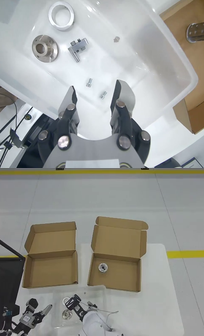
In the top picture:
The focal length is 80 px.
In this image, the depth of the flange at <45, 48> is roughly 0.16 m.
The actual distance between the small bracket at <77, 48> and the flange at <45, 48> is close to 0.07 m.
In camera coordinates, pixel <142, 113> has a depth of 0.16 m.
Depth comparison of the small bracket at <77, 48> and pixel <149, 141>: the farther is the small bracket at <77, 48>.
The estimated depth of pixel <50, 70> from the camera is 0.20 m.
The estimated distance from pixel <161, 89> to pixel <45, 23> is 0.27 m.
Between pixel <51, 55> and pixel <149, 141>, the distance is 0.21 m.
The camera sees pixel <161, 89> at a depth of 0.16 m.
